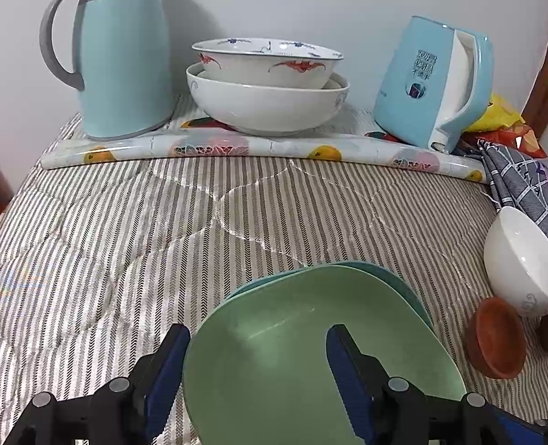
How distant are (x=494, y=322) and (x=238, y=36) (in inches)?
18.48

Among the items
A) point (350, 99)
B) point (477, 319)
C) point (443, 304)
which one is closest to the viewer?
point (477, 319)

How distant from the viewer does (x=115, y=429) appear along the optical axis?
0.158 feet

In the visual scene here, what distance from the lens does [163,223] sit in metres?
0.222

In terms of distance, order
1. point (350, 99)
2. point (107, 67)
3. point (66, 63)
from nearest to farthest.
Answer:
point (107, 67) < point (66, 63) < point (350, 99)

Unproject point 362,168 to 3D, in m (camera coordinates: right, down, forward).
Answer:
(0.103, -0.065, 0.313)

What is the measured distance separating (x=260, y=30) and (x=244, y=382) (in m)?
0.435

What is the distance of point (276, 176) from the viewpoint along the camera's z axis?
0.915 ft

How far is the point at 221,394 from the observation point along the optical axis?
4.61 inches

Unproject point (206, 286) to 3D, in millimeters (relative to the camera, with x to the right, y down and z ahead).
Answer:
(-47, 44, 189)

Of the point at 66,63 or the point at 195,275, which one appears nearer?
the point at 195,275

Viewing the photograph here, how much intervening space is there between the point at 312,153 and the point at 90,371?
28.1 centimetres

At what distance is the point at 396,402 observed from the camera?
6.3 cm

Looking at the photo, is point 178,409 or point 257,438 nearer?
point 257,438

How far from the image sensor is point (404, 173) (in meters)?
0.327

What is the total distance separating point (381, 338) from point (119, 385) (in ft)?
0.463

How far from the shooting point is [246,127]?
28.5cm

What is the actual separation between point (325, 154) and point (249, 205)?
0.353 ft

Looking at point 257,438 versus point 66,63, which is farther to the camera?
point 66,63

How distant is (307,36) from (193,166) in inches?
11.20

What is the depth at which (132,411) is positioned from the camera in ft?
0.193

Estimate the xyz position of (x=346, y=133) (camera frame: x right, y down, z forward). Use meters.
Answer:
(0.099, -0.123, 0.366)

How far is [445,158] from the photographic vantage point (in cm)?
32.2
